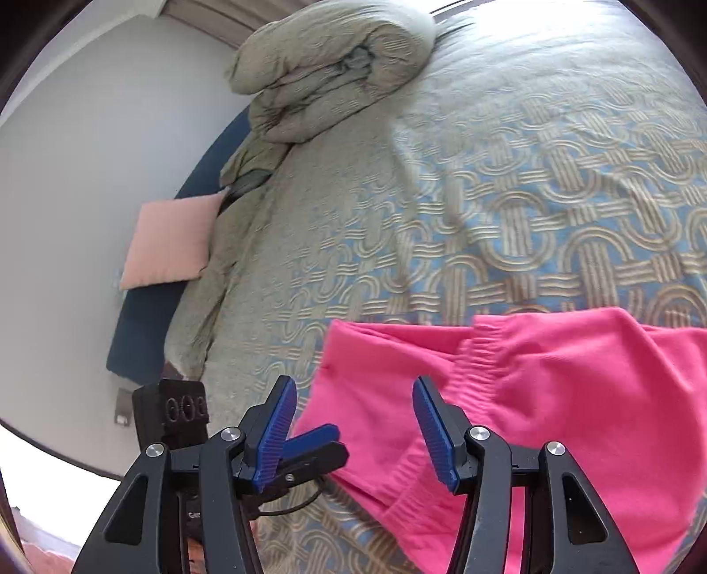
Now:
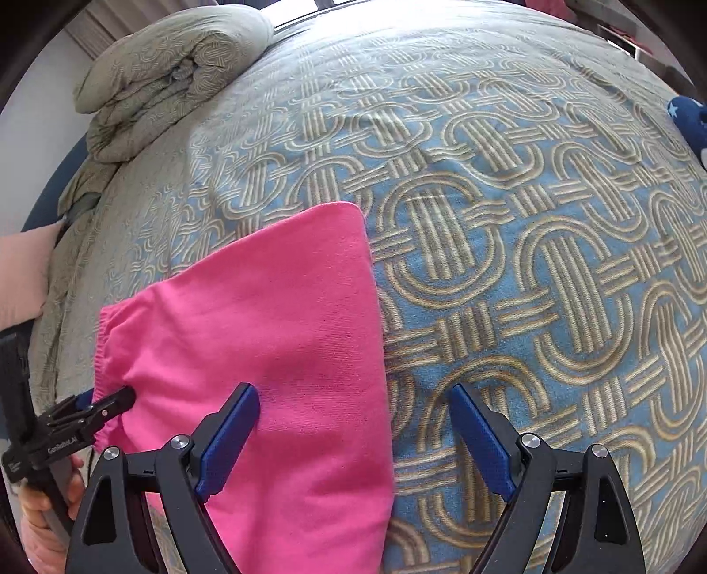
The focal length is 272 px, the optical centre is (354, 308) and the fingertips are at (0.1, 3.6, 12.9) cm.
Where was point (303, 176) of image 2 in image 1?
[573, 242]
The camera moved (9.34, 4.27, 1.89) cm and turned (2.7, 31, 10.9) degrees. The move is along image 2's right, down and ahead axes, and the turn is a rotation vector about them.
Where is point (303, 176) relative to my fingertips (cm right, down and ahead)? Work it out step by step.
In image 1: (573, 242)
Lens distortion: too large to triangulate
Depth ≈ 19.4 cm
Right of the camera ≈ -4.0 cm
Down from the camera ≈ -10.4 cm
From the fingertips = (right, down, depth) - fingertips = (-4.0, -10.4, 19.4) - (0.1, 3.6, 12.9) = (-4.1, -14.0, 6.5) cm
Would closing now pinch that exact spot? no
